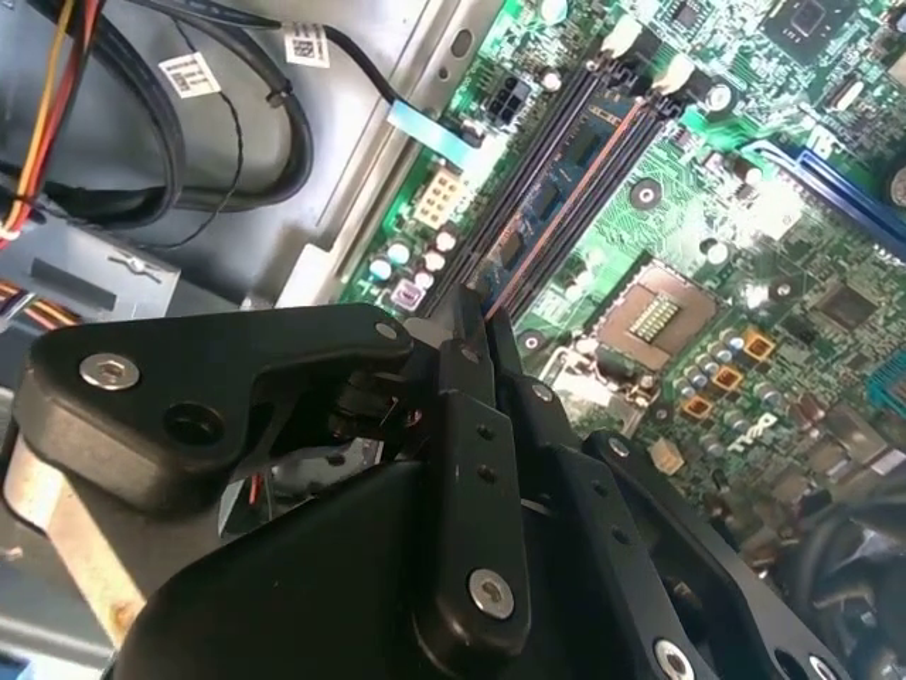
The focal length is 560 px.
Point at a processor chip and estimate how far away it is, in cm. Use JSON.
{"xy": [661, 310], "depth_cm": 23.2}
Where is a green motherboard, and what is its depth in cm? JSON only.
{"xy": [718, 318], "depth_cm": 23.4}
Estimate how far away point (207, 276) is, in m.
0.240
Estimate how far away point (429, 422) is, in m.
0.099
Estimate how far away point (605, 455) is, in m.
0.110
